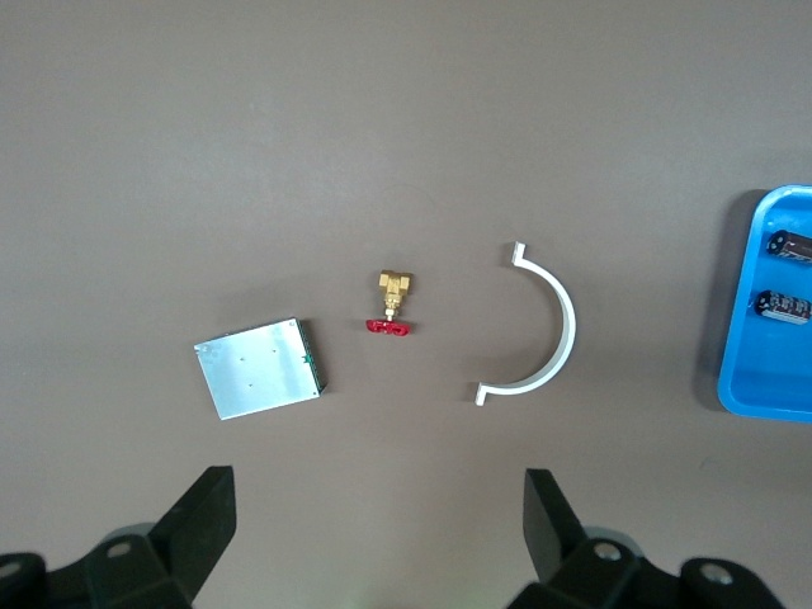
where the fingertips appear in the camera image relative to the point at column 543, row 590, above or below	above
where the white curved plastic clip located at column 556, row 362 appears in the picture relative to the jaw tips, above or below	above
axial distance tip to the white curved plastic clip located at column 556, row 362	16.1 inches
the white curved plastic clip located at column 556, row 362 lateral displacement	right 7.1 inches
